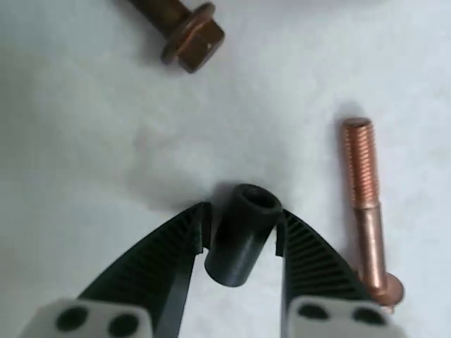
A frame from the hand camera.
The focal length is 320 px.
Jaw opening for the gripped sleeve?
Looks like 19 millimeters.
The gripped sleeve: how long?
It's about 42 millimeters long.
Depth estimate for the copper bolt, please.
Estimated at 112 millimeters.
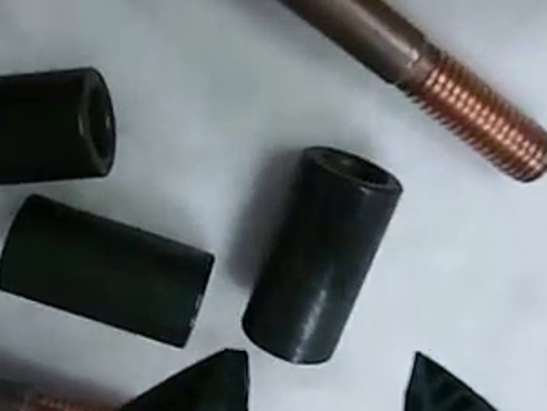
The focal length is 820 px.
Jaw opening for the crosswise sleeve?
Looks like 18 millimeters.
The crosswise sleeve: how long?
It's about 35 millimeters long.
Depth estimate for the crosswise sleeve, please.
Estimated at 140 millimeters.
